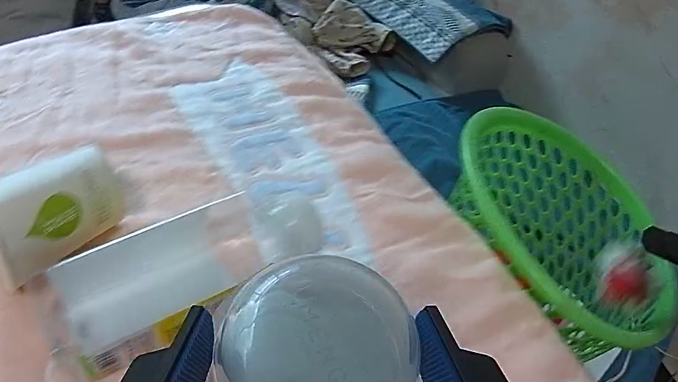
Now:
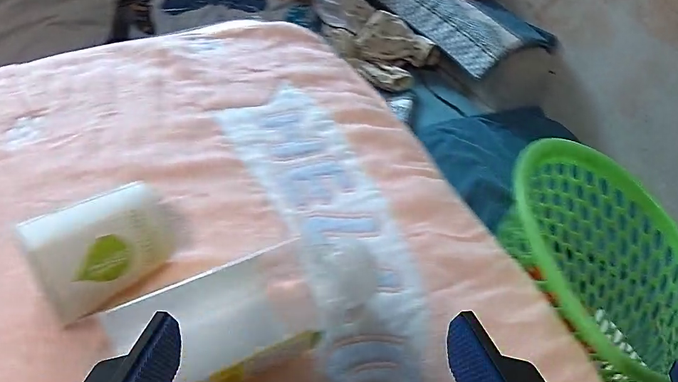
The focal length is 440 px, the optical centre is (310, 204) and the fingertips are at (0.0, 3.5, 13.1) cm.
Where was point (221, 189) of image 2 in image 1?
[171, 157]
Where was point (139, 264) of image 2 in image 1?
[89, 221]
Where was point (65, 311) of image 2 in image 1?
[18, 272]
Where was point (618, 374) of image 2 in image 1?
[577, 331]
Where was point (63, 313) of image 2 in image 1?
[16, 275]
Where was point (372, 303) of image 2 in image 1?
[317, 258]
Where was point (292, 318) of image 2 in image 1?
[238, 272]
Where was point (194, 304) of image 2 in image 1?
[142, 261]
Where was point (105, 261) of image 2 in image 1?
[56, 217]
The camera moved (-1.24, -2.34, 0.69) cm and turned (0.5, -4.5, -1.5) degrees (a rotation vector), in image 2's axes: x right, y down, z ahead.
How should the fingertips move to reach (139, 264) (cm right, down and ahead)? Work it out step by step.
In image 1: (89, 221)
Lens distortion: significant, but it mostly cancels in the depth
Corrected for the turn = (89, 221) rotated by (-0.5, 4.5, 1.5) degrees = (130, 219)
Disparity in y = 219 - 264 = -45 px
Pixels from centre = 219 - 204 = 15 px
Depth = (focal length · move down - pixels from centre · move ahead) / disparity = (440 · (-2.34) - 15 · 0.69) / (-45) = (-1029.6 - 10.35) / (-45) = -1039.95 / (-45) = 23.1 cm
Right of the camera ≈ -9.5 cm
Down from the camera ≈ 3.3 cm
From the fingertips = (right, down, depth) - fingertips = (-9.5, 3.3, 23.1) - (0.0, 3.5, 13.1) = (-9.5, -0.2, 10.0) cm
Between the fingers? no
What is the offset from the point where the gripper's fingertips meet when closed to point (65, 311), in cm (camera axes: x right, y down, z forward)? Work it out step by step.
In image 1: (18, 272)
Lens distortion: too large to triangulate
Estimated depth ≈ 19.0 cm
Right of the camera ≈ -12.2 cm
Down from the camera ≈ 5.4 cm
From the fingertips = (right, down, depth) - fingertips = (-12.2, 5.4, 19.0) - (0.0, 3.5, 13.1) = (-12.2, 1.9, 5.9) cm
Between the fingers? no
